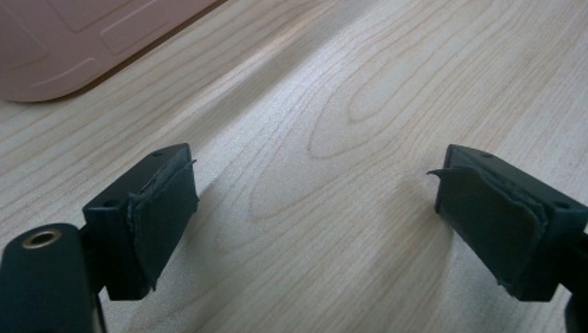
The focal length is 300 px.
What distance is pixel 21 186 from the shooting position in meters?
0.116

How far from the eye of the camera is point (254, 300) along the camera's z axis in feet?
0.332

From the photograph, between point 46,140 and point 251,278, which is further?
point 46,140

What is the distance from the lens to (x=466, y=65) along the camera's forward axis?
5.64 inches

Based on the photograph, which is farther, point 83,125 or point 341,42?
point 341,42

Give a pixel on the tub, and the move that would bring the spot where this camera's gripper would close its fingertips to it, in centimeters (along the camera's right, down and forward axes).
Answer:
(63,47), offset (-10.3, -5.0, 0.9)

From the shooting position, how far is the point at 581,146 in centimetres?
12.6

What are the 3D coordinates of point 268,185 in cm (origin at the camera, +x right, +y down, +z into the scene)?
(-1.0, 0.7, 11.8)

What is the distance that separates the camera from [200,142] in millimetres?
125

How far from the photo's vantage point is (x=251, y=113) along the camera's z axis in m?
0.131

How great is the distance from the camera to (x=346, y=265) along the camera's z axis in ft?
0.348

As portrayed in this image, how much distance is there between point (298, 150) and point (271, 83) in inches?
1.42

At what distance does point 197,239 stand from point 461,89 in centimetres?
13.1

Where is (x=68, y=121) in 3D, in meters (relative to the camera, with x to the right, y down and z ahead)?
(-0.097, -0.019, 0.128)

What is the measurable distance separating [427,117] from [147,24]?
5.25 inches

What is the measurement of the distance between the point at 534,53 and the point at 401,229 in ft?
0.385

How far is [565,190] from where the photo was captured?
4.65 inches

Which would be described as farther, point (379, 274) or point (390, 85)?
point (390, 85)
